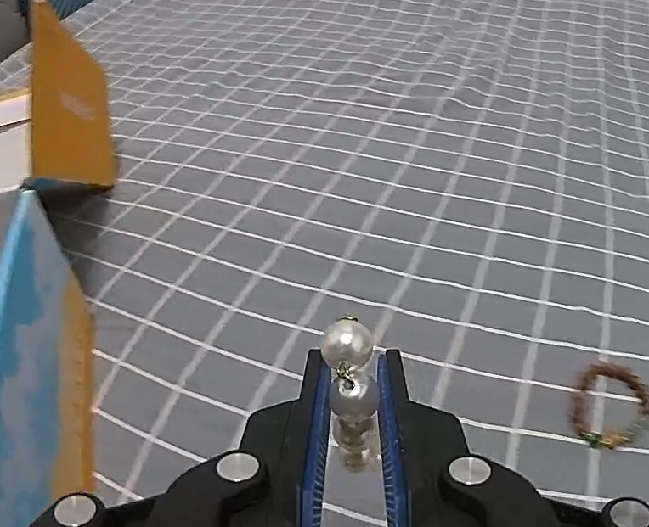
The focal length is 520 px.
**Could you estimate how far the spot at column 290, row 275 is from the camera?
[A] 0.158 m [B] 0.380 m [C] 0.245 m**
[B]

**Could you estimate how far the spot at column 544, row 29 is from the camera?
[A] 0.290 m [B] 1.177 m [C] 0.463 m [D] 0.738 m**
[D]

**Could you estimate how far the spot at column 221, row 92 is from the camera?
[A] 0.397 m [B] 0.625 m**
[B]

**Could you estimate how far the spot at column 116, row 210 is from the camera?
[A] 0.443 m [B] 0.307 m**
[A]

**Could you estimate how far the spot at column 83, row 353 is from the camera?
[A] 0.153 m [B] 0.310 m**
[B]

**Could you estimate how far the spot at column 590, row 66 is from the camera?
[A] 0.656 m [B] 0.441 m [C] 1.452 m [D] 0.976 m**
[A]

